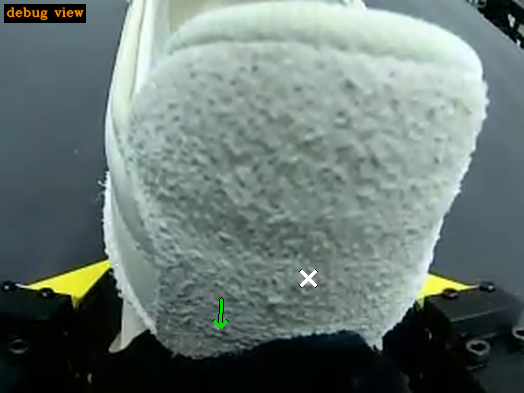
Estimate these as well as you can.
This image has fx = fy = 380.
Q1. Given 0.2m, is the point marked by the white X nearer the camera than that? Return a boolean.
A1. True

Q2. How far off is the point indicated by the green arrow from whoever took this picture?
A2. 0.070m.

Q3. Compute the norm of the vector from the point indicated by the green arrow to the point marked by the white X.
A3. 0.021m.

